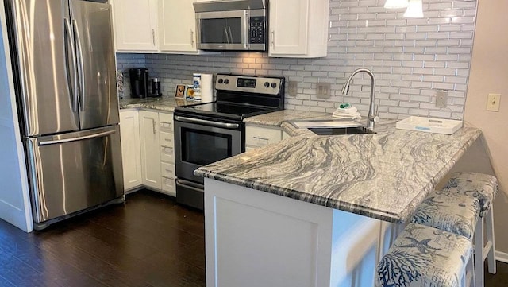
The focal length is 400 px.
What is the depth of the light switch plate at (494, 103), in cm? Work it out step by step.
Opposite edges: (493, 93), (493, 111)
Actual span ~ 11.9 cm
Span in the image = 111 - 93 = 18 px
Distance = focal length * actual span / span in the image = 400 * 11.9 / 18 = 264.4 cm
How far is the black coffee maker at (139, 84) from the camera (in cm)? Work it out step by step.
Opposite edges: (138, 67), (138, 98)
Actual span ~ 32.6 cm
Span in the image = 98 - 67 = 31 px
Distance = focal length * actual span / span in the image = 400 * 32.6 / 31 = 420.6 cm
